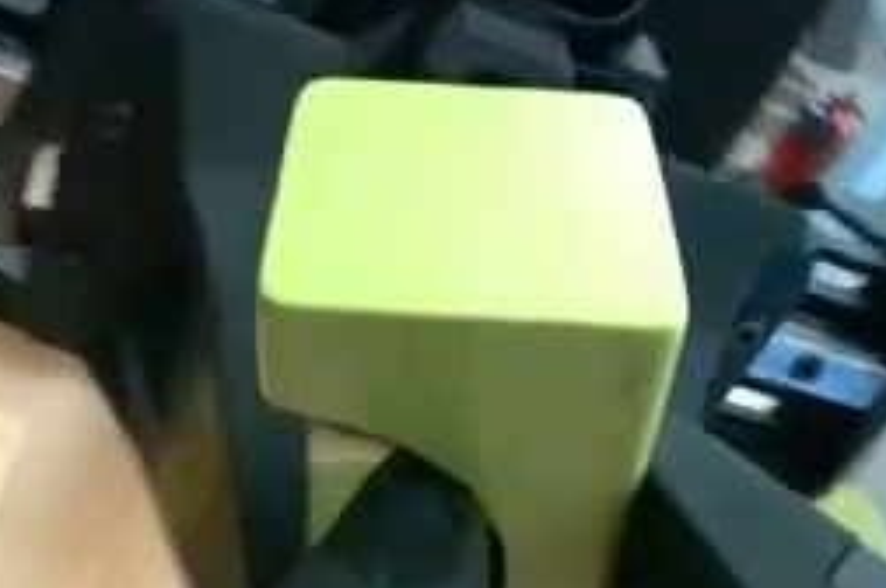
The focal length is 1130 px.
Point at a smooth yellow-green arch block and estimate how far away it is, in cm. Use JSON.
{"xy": [478, 281], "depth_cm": 8.3}
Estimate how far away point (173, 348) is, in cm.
13.5
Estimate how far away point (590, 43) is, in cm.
18.2
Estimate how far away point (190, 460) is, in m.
0.122
